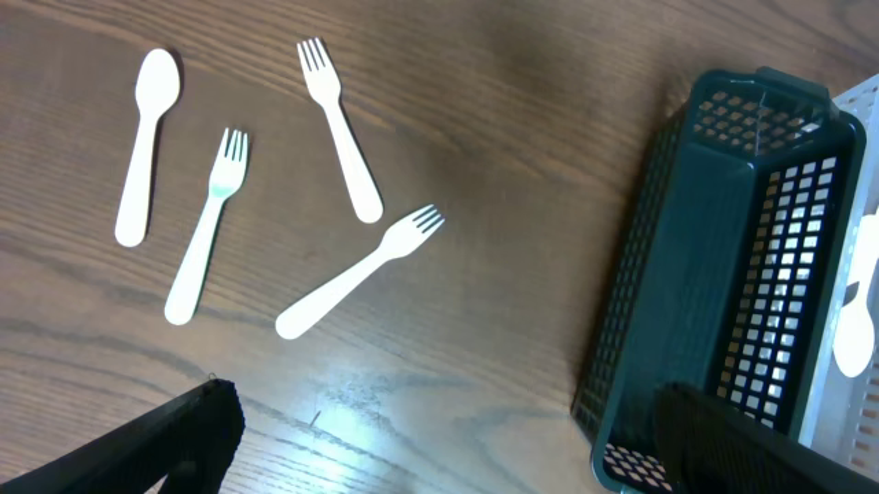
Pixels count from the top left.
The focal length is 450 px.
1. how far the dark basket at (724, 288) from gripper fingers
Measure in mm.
376 mm.
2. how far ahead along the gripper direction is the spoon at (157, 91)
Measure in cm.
31.2 cm.
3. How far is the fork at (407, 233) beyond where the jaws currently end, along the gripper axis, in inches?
10.3 in.
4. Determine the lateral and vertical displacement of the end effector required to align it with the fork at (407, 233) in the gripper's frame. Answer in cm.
2.9 cm to the left; 7.9 cm down.
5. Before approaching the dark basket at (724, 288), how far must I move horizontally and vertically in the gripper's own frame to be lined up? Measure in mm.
243 mm to the right; 128 mm down.
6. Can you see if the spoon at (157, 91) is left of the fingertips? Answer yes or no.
Yes.
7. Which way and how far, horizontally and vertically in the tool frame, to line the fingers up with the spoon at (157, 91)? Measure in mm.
236 mm to the left; 28 mm up.
